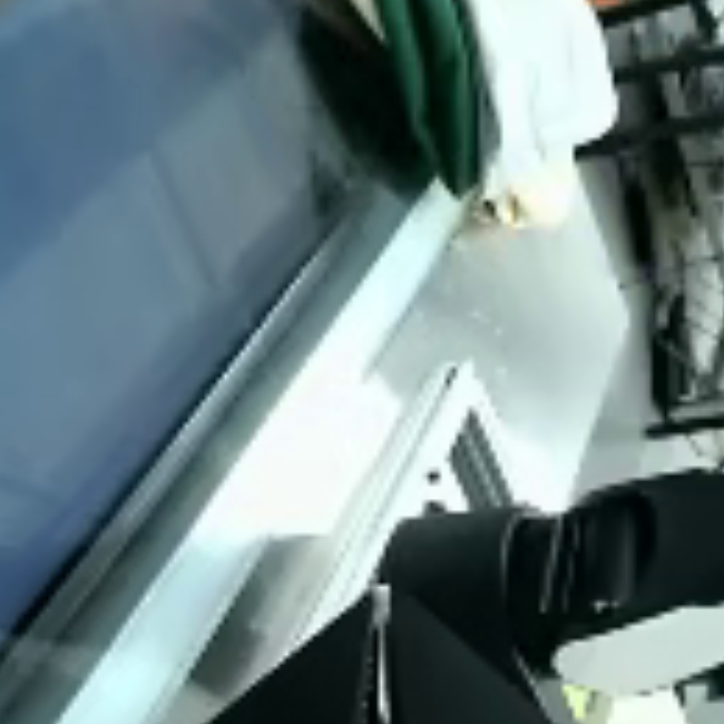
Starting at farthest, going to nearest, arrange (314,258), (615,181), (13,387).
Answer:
(615,181), (314,258), (13,387)

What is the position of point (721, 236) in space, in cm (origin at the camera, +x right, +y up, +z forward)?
(112.6, 39.3, 421.3)

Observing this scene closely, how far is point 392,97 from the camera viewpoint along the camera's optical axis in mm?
869

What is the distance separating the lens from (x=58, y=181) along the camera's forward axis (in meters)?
0.583

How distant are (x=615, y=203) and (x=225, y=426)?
124.58 inches

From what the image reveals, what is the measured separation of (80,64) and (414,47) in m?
0.272

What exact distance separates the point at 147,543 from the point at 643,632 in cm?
23.4

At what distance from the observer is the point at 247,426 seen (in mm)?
664

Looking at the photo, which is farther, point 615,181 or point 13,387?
point 615,181

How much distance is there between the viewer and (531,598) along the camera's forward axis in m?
0.660

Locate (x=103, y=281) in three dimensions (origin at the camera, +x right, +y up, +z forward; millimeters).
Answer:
(-115, 36, 599)

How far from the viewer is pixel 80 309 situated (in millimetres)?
582

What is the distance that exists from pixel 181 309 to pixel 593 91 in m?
0.408

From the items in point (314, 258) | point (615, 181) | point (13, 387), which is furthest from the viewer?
point (615, 181)

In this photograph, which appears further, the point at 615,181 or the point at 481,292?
the point at 615,181

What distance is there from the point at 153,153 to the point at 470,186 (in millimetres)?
301

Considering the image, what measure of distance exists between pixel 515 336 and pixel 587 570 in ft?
1.158

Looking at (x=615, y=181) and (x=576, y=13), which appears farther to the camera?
(x=615, y=181)

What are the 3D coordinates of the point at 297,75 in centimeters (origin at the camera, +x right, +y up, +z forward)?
(-3.6, 16.3, 77.3)

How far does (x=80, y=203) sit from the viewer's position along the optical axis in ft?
1.944

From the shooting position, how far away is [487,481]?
0.869 metres

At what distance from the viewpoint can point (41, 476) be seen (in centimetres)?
54.7

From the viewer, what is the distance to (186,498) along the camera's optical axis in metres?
0.617
